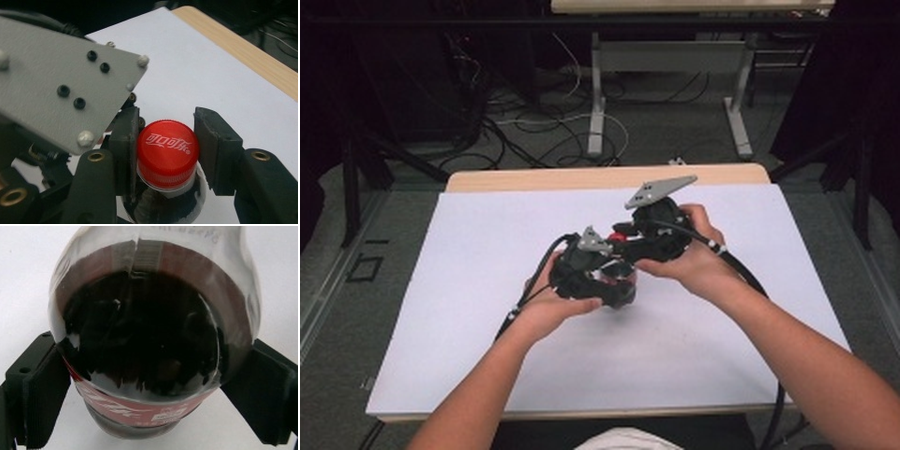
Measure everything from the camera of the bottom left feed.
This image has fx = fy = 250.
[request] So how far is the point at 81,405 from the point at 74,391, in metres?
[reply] 0.013 m
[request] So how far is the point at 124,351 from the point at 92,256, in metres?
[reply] 0.028 m
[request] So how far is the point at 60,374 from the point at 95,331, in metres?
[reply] 0.032 m
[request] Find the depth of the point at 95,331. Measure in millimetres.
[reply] 68 mm
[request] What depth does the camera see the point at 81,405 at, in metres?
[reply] 0.190 m
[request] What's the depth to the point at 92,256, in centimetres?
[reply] 6.8 cm
